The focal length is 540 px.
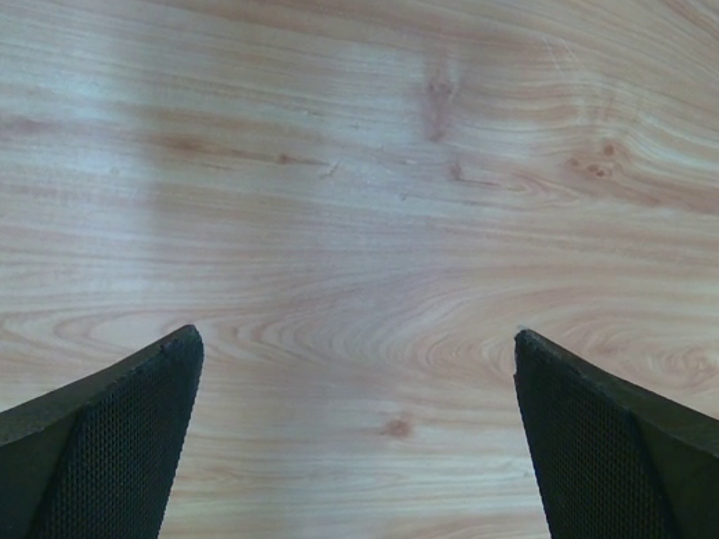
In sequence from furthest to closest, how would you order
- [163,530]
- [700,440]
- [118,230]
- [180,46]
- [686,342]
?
[686,342], [163,530], [118,230], [180,46], [700,440]

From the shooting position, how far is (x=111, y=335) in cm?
23.3

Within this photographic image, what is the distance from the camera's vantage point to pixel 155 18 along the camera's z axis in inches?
7.48

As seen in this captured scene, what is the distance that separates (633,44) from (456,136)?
0.296 ft

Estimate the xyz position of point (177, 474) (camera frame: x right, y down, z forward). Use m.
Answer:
(-0.092, 0.103, 0.270)

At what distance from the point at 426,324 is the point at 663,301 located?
0.469ft

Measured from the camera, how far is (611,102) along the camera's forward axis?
0.808 feet

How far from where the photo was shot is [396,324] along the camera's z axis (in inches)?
10.47

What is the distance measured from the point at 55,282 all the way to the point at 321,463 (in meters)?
0.16

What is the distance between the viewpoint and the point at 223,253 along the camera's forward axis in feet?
0.76

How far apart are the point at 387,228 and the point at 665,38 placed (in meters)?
0.15

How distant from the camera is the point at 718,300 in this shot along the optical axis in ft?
1.03

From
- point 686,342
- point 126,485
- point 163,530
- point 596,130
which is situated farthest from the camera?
point 686,342

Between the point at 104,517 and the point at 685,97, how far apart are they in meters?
0.29

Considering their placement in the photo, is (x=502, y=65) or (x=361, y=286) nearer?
(x=502, y=65)

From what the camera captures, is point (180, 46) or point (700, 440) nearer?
point (700, 440)

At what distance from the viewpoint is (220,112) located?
0.681ft

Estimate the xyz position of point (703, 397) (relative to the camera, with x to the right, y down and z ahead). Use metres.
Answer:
(0.223, 0.083, 0.346)

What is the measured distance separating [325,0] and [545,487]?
0.18 meters

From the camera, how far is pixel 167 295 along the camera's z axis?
0.23 meters

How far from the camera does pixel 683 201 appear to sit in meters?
0.28

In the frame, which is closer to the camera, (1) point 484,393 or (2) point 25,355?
(2) point 25,355

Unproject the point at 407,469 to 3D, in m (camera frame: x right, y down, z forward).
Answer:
(0.027, 0.114, 0.307)
